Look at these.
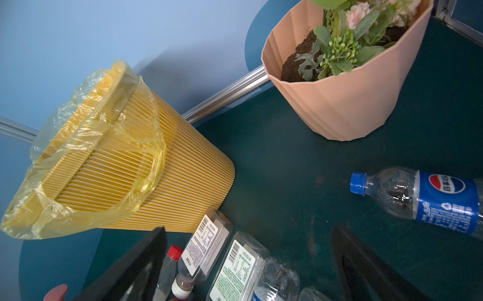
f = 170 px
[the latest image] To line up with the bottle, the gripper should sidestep right.
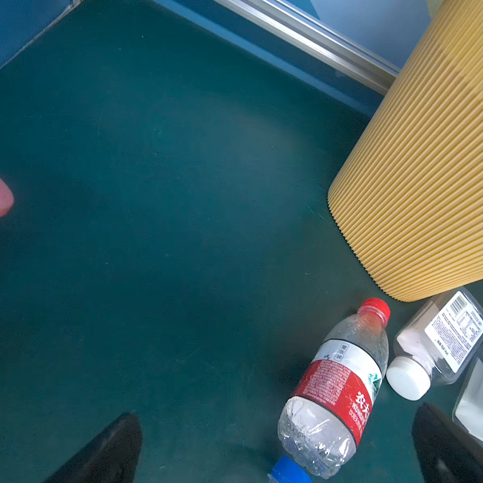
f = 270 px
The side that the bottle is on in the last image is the right.
